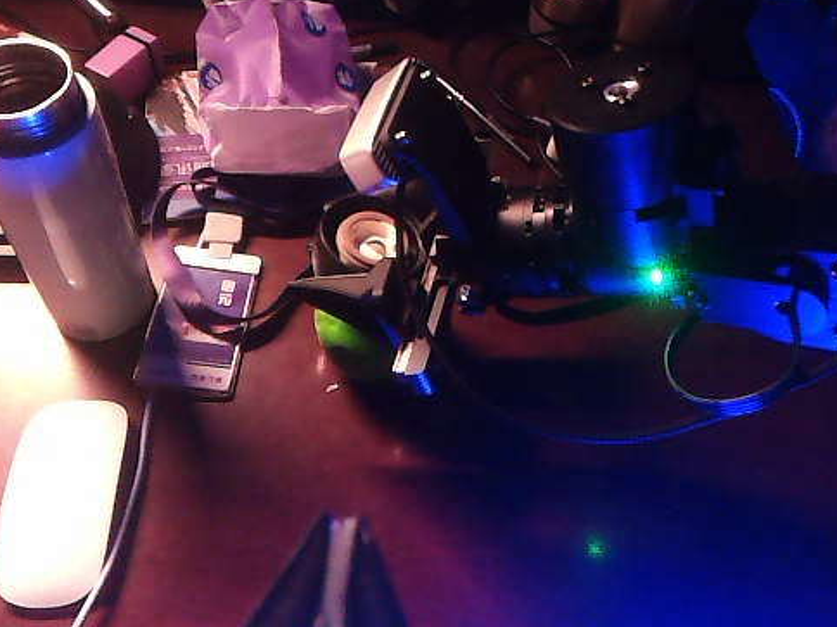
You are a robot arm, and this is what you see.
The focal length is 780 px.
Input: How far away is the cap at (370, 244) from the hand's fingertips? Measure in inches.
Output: ~13.5 in
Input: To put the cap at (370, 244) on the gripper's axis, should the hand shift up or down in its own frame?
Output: down
